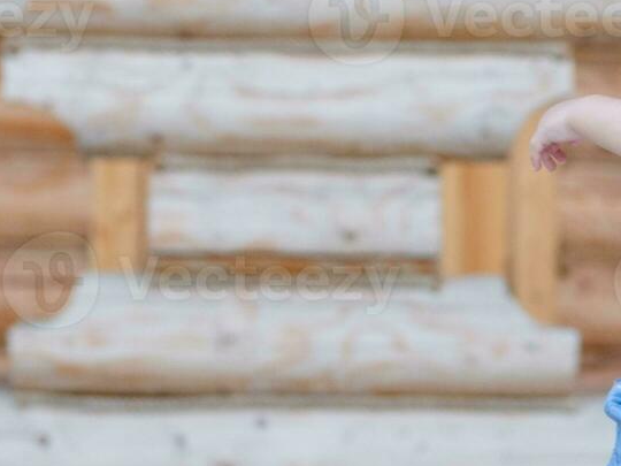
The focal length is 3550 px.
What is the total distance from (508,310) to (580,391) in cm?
72

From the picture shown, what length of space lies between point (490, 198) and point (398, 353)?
3.15 metres

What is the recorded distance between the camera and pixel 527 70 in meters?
7.63

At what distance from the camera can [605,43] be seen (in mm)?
7701

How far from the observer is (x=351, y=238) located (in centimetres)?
764

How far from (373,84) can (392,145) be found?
0.14m

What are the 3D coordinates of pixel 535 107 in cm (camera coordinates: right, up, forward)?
(48, 27, 765)

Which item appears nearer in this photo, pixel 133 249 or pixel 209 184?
pixel 209 184

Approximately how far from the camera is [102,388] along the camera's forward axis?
7648mm

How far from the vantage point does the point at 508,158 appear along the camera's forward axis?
25.8 ft

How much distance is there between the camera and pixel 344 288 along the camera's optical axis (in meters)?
7.65

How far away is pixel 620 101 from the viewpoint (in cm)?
449

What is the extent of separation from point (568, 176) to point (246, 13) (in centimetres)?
296

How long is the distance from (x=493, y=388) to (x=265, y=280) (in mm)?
553

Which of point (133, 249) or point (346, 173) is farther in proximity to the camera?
point (133, 249)

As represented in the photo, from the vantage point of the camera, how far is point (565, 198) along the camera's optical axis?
10.4 meters

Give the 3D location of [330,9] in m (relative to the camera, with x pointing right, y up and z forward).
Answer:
(0.04, 0.48, 7.61)

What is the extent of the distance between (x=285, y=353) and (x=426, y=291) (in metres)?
0.35

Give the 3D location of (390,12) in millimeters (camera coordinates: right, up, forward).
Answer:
(171, 473, 7621)

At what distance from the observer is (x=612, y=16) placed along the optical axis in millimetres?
7604
